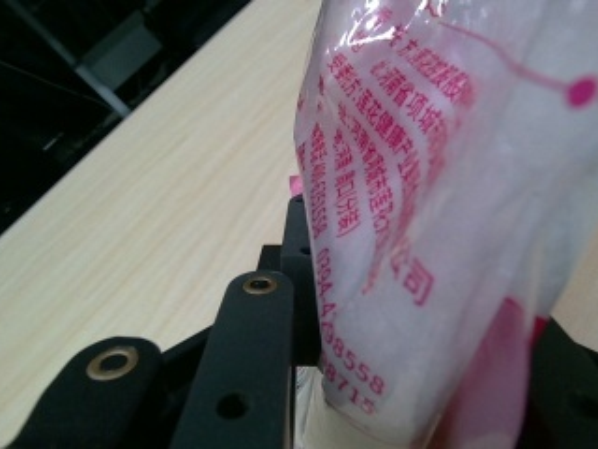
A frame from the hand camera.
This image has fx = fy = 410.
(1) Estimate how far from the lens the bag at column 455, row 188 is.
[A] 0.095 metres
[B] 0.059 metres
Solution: B
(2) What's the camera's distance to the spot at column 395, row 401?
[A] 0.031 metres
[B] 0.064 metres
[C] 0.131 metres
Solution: B
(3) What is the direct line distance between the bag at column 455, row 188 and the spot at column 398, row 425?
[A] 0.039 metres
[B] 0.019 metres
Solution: A
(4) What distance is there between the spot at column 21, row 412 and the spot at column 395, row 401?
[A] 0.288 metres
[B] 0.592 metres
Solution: A
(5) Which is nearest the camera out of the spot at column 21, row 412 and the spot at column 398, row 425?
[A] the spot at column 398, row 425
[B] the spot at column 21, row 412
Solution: A
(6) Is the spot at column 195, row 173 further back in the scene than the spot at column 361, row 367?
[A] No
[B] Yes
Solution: B
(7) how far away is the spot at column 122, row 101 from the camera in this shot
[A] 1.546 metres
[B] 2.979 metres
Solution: A
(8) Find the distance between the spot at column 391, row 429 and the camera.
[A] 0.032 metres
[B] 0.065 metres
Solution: B
